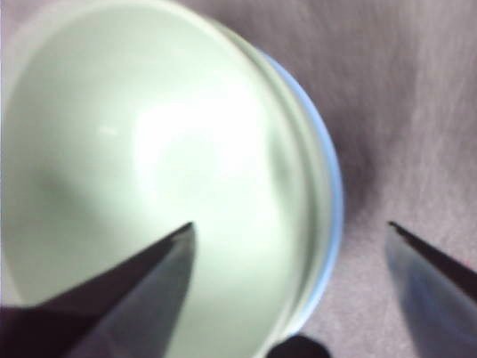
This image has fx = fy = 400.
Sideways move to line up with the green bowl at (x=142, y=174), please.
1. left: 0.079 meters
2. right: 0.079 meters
1
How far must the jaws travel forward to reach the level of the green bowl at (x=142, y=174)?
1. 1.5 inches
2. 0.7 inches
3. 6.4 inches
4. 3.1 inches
4
